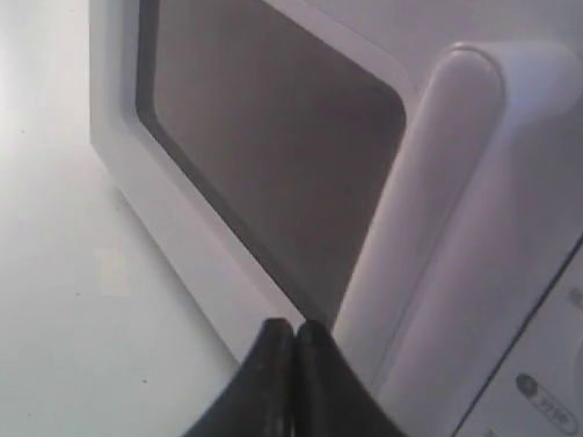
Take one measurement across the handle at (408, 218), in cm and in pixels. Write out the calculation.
True size ≈ 8.9 cm
Edges: (338, 316), (535, 42)
Size in the image = √((535 - 338)² + (316 - 42)²) = 337 px
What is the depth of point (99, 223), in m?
0.396
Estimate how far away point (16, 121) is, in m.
0.472
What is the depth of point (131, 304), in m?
0.344
